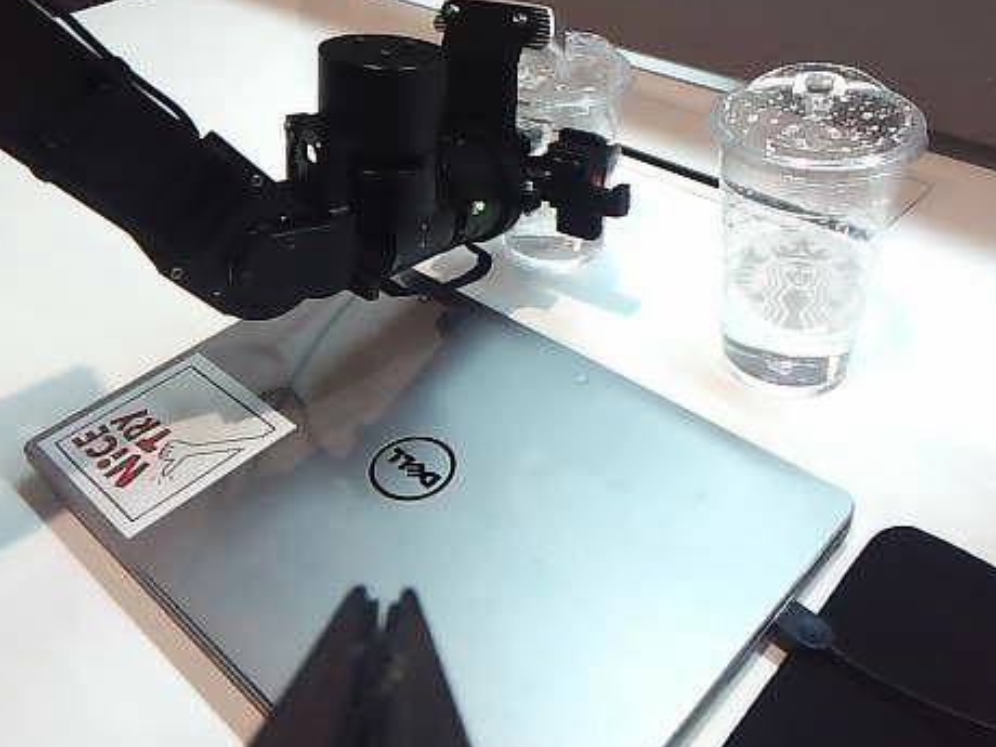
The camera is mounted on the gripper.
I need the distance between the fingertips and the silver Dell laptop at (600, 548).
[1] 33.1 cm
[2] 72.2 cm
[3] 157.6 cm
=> 1
